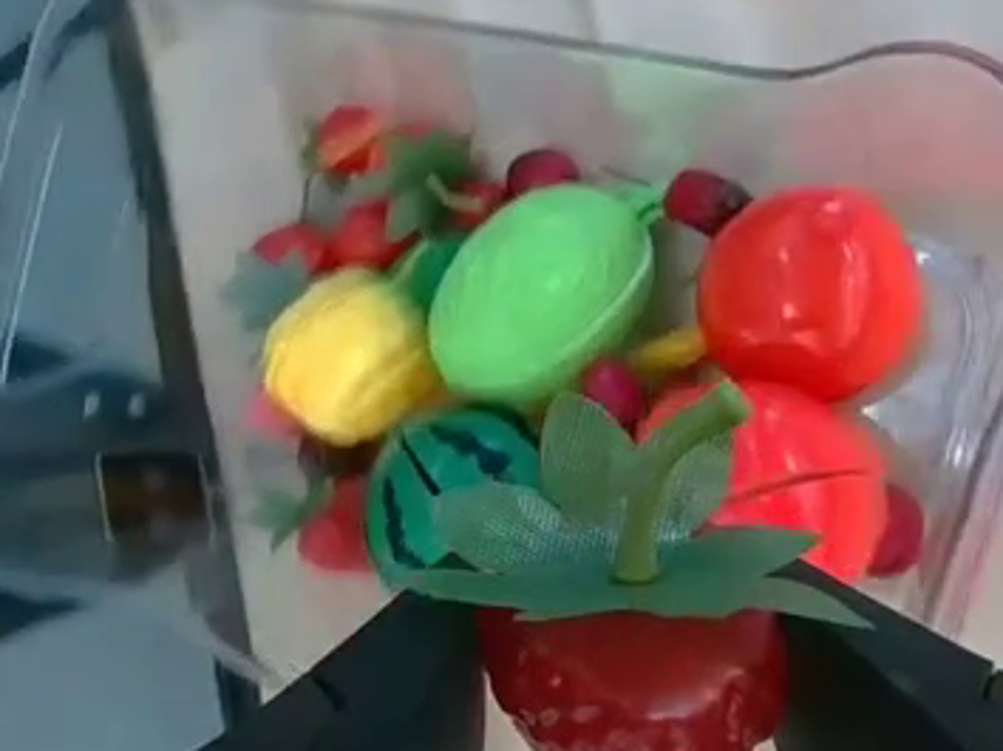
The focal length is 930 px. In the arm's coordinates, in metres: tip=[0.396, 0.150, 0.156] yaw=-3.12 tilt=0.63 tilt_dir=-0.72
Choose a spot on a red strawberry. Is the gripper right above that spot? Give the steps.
Red strawberry: at (630, 692)
Spot straight below the gripper: (645, 590)
Gap right in the picture: about 0.007 m
Gap up in the picture: about -0.007 m
Picture right, in the arm's axes = (cos(yaw), sin(yaw)) = (cos(-3.12), sin(-3.12)) = (-1.000, -0.022)
Picture up, in the arm's axes = (-sin(yaw), cos(yaw)) = (0.022, -1.000)
Move = gap right * picture right + gap up * picture up = 0.007 * (-1.000, -0.022) + (-0.007) * (0.022, -1.000) = (-0.007, 0.007) m
Goal = tip + move = (0.396, 0.150) + (-0.007, 0.007) = (0.389, 0.157) m
Distance to move = sqrt((-0.007)^2 + 0.007^2) = 0.010 m
Lined up (within 0.02 m)? 0.010 < 0.02, so yes
